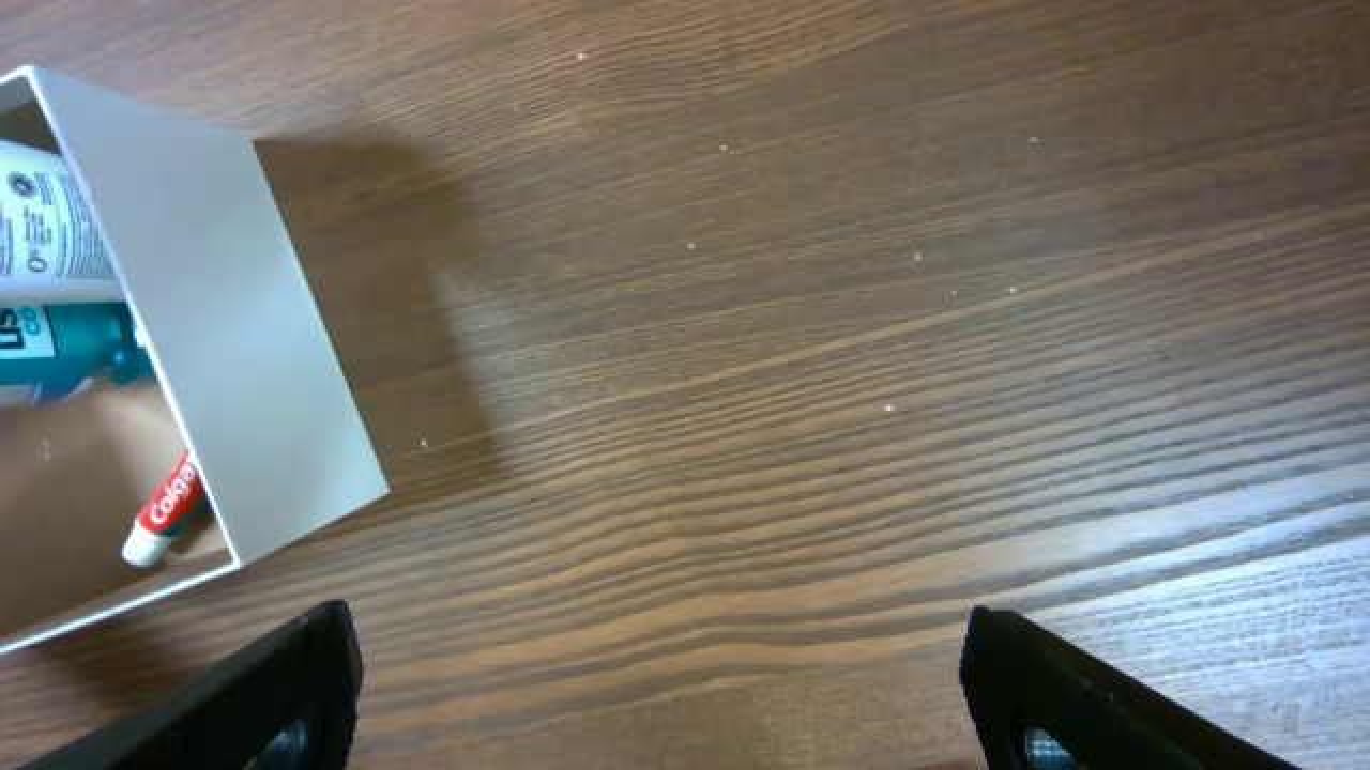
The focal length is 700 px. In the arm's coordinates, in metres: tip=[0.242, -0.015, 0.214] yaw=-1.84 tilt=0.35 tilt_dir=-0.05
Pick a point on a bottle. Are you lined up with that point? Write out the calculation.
Bottle: pixel (54, 259)
Where the gripper would land: (720, 413)
Gap right in the image ≈ -0.226 m
Gap up in the image ≈ 0.064 m
Image right, in the arm's axes = (cos(yaw), sin(yaw)) = (cos(-1.84), sin(-1.84)) = (-0.266, -0.964)
Image up, in the arm's axes = (-sin(yaw), cos(yaw)) = (0.964, -0.266)
Move = gap right × image right + gap up × image up = -0.226 × (-0.266, -0.964) + 0.064 × (0.964, -0.266) = (0.122, 0.201) m
Goal = tip + move = (0.242, -0.015) + (0.122, 0.201) = (0.364, 0.186) m
Distance to move = √(0.122² + 0.201²) = 0.235 m
Lined up (within 0.02 m)? 0.235 ≥ 0.02, so no
